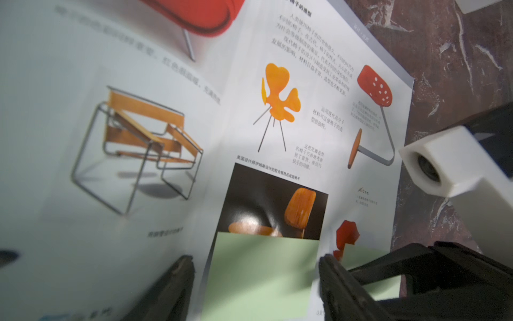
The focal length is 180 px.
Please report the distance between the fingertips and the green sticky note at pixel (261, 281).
approximately 31 millimetres
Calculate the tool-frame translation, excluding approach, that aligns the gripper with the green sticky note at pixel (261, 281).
right 3 millimetres, down 30 millimetres
